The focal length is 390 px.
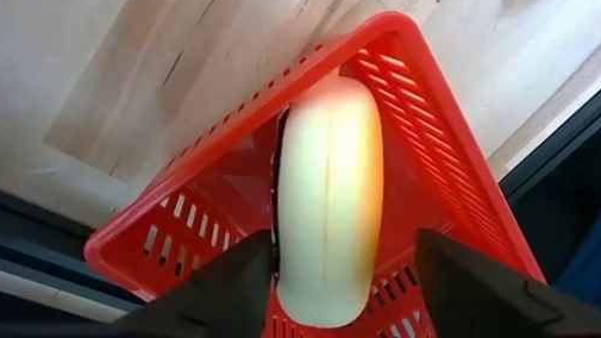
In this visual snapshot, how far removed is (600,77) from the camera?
0.178 metres

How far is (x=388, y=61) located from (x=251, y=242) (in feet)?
0.213

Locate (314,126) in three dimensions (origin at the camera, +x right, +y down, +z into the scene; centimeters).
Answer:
(0.3, -1.0, 9.3)

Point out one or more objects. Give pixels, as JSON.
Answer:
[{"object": "red slotted basket", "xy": [440, 171]}]

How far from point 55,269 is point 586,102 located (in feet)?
0.828

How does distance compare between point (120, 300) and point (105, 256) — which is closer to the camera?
point (105, 256)

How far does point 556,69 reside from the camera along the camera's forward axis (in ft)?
0.563

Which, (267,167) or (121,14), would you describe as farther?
(267,167)

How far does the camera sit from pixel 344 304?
100mm

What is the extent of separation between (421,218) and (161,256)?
126mm

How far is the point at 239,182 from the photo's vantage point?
0.554ft

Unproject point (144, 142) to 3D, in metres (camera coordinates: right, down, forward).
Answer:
(-0.063, -0.011, 0.158)

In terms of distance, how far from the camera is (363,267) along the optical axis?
99 millimetres

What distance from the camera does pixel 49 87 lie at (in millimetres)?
141

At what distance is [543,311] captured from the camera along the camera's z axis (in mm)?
61

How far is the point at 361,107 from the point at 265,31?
0.213 ft

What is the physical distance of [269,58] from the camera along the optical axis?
14.9cm

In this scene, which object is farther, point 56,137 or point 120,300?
point 120,300
